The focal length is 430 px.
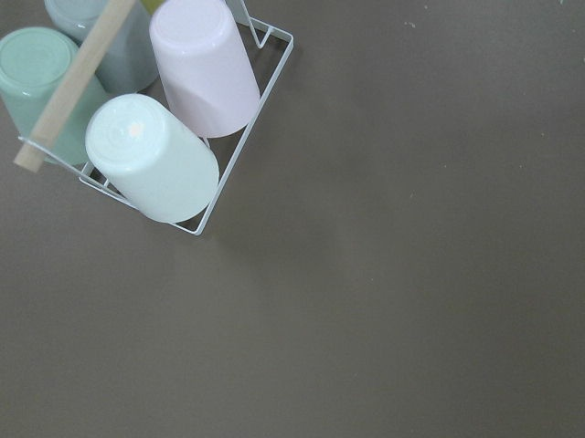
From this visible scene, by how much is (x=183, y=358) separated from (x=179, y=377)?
0.02 metres

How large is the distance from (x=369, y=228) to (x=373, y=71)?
168mm

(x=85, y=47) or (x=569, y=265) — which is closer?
(x=85, y=47)

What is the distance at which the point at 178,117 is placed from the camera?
1.095 ft

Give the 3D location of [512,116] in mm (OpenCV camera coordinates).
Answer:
(224, -108, 434)

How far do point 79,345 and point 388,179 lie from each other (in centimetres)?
33.8

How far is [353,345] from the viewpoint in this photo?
0.40 meters

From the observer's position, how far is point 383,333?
1.306 feet

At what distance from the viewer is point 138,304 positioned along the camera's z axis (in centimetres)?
40.8

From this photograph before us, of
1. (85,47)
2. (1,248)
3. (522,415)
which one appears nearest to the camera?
(85,47)

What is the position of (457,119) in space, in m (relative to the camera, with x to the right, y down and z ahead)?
(0.168, -0.105, 0.435)

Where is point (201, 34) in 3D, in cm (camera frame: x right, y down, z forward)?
(-6.0, -12.3, 27.9)

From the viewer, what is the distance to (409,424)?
15.09 inches

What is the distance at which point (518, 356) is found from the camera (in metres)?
0.39

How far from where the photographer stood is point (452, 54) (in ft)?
1.47

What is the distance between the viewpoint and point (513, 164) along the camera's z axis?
425mm

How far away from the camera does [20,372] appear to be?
399 millimetres

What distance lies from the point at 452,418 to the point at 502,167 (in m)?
0.24

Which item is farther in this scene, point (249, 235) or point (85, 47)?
point (249, 235)

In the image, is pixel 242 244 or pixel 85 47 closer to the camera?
pixel 85 47

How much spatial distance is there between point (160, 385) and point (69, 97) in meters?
0.27

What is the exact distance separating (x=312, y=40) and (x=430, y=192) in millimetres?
204

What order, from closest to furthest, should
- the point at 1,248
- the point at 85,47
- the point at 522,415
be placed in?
the point at 85,47 < the point at 522,415 < the point at 1,248
